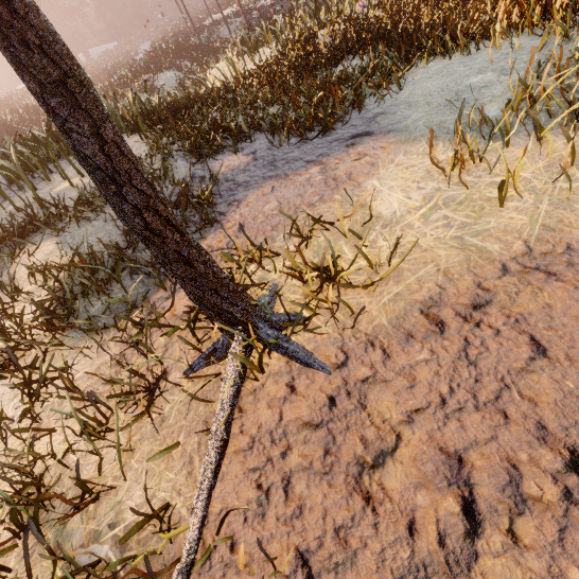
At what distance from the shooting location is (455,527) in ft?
4.53

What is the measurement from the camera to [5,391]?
2793mm

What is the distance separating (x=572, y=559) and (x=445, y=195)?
229 cm

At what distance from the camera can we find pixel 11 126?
19.8 metres

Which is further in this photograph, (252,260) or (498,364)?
(252,260)

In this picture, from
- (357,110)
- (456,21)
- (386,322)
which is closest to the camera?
(386,322)

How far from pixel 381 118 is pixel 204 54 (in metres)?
24.4

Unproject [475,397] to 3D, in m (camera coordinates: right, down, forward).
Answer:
(0.91, 0.53, 1.68)

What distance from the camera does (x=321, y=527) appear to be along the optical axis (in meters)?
1.53

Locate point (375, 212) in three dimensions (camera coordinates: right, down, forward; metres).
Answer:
(0.73, -0.65, 2.92)

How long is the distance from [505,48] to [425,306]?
393 centimetres

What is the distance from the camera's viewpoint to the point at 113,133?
4.35 feet

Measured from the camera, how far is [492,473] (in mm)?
1458

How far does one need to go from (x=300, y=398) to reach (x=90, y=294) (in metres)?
2.73

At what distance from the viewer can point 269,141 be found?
4.56 m

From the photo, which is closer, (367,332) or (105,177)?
(105,177)

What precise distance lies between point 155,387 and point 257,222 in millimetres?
1955

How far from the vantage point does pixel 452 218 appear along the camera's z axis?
2.54 metres

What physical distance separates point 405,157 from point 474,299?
184cm

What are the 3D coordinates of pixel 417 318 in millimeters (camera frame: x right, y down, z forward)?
(775, 179, 2091)

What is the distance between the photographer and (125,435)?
2198mm

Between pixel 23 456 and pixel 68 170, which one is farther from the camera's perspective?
pixel 68 170

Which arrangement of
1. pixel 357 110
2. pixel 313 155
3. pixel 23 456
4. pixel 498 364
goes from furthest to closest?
1. pixel 357 110
2. pixel 313 155
3. pixel 23 456
4. pixel 498 364
